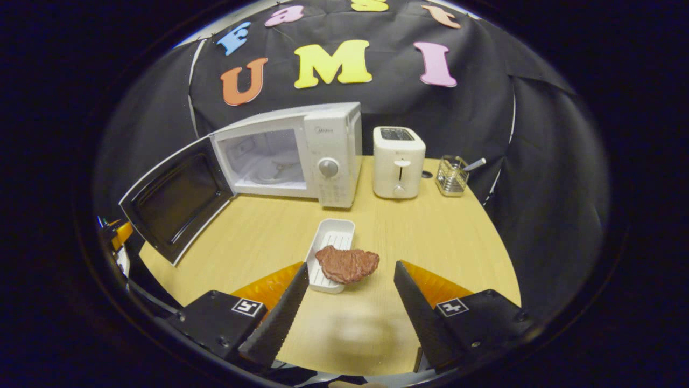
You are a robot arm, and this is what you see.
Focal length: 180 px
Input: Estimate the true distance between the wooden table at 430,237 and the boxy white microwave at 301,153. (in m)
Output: Roughly 0.344 m in a straight line.
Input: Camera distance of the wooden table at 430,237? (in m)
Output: I'd say 0.315 m.
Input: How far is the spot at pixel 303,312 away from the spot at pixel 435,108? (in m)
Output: About 0.872 m.
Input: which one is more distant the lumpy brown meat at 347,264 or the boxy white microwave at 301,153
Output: The boxy white microwave is the farther one.
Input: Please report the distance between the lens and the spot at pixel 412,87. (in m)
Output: Around 0.542 m.
